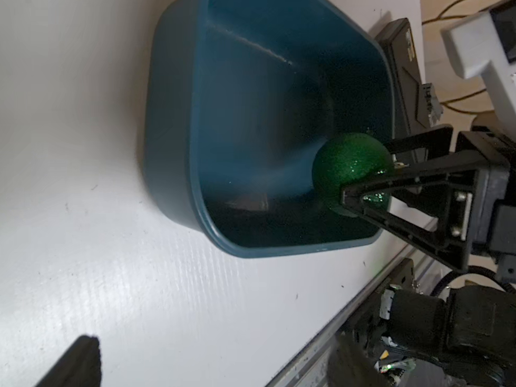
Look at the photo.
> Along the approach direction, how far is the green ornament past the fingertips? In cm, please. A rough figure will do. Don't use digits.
seventeen centimetres
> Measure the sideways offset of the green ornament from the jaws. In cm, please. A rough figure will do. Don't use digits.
ten centimetres to the right
